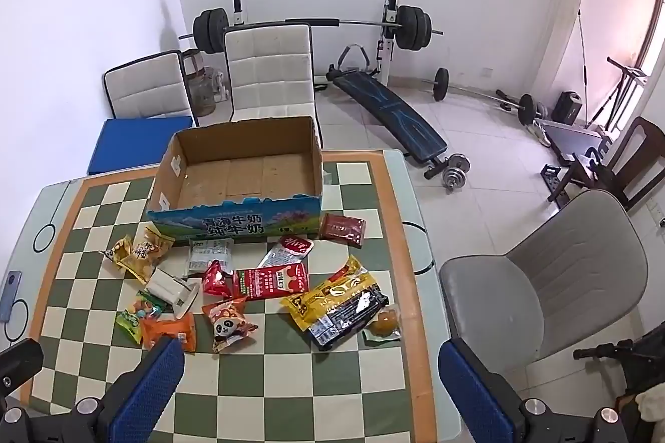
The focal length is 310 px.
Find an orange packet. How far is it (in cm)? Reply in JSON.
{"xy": [152, 328], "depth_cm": 47.4}
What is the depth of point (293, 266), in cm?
56.4
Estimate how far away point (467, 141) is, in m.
1.88
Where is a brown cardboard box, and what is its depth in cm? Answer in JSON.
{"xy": [236, 178], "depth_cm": 68.3}
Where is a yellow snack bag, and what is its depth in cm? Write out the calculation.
Location: (305, 308)
Edges: (291, 316), (363, 268)
Size in the image = sqrt((363 - 291)^2 + (316 - 268)^2) = 87 px
Physical size: about 15.0 cm
Distance from the camera = focal length * physical size / size in the image = 310 * 15.0 / 87 = 53.4 cm
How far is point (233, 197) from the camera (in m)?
0.66
